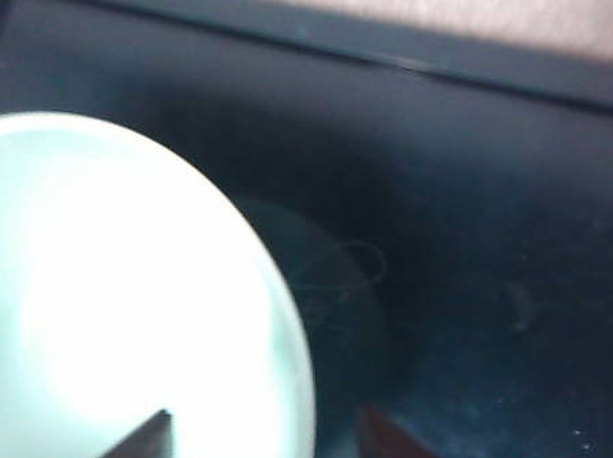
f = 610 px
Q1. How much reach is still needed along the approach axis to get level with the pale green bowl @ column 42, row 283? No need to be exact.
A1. 2 in

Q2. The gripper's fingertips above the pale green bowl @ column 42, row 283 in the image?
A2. no

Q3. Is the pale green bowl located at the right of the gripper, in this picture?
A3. no

